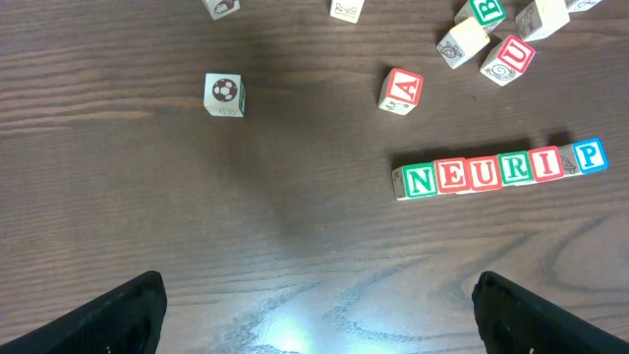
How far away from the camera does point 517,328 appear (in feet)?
0.235

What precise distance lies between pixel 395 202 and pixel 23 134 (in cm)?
34.8

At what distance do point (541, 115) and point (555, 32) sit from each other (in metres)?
0.096

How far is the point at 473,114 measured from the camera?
12.68 inches

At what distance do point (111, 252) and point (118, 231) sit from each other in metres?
0.019

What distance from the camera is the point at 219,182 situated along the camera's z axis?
295 millimetres

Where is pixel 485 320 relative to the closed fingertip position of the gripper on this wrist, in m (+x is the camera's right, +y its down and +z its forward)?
(0.047, 0.006, -0.008)

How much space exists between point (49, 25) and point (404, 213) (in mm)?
383

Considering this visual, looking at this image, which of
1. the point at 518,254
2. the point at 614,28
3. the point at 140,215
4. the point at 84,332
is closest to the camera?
the point at 84,332

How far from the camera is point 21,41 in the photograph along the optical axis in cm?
29.7

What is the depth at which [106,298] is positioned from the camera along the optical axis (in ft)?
0.251

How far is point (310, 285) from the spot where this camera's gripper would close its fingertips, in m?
0.205

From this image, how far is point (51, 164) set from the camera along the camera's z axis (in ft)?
0.937

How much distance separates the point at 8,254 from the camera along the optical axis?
0.274m

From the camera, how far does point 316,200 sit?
29.9 cm

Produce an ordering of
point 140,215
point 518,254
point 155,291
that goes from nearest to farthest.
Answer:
point 155,291 < point 140,215 < point 518,254

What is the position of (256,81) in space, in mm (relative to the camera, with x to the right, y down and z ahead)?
(-60, -93, 309)

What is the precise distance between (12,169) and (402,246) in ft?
1.184

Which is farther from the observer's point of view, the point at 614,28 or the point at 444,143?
the point at 614,28

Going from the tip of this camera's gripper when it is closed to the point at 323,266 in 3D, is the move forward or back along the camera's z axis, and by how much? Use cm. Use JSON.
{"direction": "forward", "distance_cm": 19.7}

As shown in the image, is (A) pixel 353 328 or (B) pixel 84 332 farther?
(A) pixel 353 328

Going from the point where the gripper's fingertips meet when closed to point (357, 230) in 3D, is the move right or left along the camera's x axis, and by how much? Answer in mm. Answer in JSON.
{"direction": "right", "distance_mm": 38}

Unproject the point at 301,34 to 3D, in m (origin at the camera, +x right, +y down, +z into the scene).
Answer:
(-0.017, -0.142, 0.318)

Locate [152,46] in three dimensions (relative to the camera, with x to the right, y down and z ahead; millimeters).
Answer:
(-159, -126, 305)

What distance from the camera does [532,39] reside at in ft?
1.100

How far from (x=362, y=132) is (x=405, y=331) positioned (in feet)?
0.624
